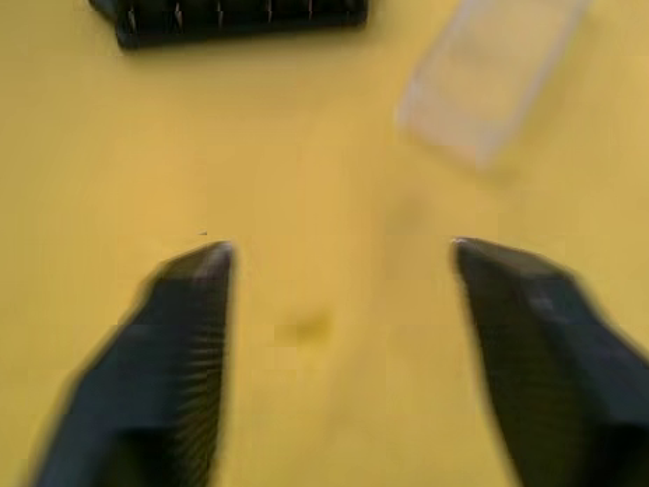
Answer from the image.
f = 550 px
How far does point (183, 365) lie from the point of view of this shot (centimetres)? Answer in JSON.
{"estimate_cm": 6}

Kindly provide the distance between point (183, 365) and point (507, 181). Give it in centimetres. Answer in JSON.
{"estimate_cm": 13}

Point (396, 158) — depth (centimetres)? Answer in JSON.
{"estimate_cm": 17}

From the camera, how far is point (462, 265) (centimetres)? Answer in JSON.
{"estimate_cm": 10}

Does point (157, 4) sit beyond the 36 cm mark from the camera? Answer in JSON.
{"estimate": false}

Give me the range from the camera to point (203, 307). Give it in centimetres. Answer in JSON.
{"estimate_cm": 7}

